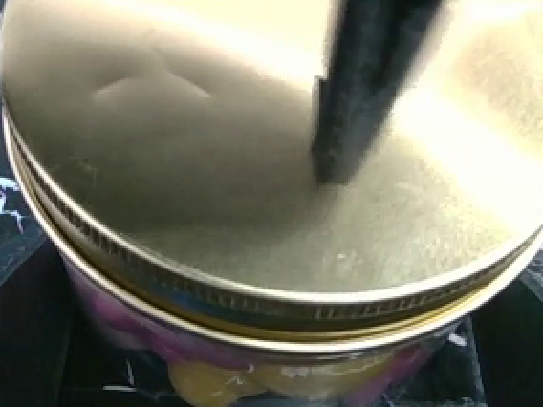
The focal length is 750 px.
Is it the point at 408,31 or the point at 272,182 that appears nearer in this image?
the point at 408,31

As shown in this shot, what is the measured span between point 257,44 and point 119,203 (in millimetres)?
27

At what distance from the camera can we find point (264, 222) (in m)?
0.085

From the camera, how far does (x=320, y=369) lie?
102 millimetres

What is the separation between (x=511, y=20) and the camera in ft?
0.328

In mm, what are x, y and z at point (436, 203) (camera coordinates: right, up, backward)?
(19, 0, -87)

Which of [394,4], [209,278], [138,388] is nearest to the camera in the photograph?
[394,4]

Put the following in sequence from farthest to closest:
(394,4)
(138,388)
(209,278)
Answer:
(138,388), (209,278), (394,4)

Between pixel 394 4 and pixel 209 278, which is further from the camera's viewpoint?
pixel 209 278

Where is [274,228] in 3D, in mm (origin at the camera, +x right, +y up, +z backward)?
(0, -3, -85)

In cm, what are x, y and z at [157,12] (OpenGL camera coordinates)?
(-1.5, 2.5, -9.6)

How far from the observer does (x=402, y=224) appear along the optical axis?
0.086 metres

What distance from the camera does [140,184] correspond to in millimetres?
87

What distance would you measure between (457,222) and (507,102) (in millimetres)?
19

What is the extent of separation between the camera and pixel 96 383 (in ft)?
0.477

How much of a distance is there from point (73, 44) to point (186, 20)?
0.048ft

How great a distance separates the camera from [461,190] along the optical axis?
0.290 ft

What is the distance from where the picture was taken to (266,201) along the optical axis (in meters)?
0.086

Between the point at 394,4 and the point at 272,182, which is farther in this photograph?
the point at 272,182

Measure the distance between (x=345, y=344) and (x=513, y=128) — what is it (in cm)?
3.4

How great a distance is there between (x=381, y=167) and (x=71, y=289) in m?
0.070

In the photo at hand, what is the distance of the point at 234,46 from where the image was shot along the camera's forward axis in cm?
9.4
